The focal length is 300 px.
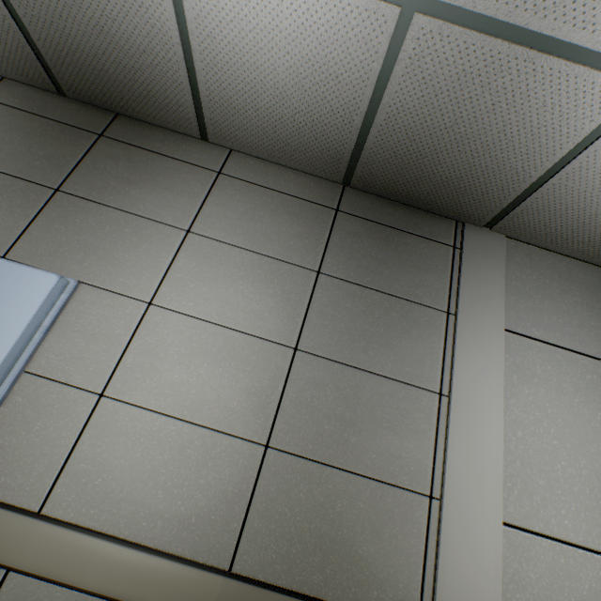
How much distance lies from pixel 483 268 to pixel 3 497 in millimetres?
2690

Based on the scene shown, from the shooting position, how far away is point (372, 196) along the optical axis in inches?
81.4

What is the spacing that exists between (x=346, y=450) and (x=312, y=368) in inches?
16.5

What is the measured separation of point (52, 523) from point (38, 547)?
79 millimetres

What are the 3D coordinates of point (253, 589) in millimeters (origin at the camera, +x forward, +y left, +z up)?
(1187, 187, -1140)

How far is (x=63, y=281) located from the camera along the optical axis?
1386 millimetres

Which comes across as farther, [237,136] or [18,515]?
[237,136]

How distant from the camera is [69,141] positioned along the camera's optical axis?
1.93m

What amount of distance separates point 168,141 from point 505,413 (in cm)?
265

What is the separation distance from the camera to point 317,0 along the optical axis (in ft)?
4.02

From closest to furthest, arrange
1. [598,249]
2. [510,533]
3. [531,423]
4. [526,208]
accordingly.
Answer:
[510,533]
[531,423]
[526,208]
[598,249]

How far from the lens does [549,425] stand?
1.63 metres

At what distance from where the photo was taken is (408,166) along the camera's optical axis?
5.87 feet

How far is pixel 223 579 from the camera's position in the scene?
3.89 ft

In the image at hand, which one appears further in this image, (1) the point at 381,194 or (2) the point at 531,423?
(1) the point at 381,194

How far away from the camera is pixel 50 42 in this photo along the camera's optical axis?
172 cm

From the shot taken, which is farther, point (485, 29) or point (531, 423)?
point (531, 423)

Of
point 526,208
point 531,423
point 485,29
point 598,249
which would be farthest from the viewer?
point 598,249

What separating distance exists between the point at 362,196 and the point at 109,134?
5.67 ft

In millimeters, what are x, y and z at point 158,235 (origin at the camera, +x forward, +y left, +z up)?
(1758, 832, 382)

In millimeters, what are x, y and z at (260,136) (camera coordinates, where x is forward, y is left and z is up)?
(1890, 251, 1030)

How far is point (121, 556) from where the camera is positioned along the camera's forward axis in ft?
3.85

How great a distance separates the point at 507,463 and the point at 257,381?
134 centimetres
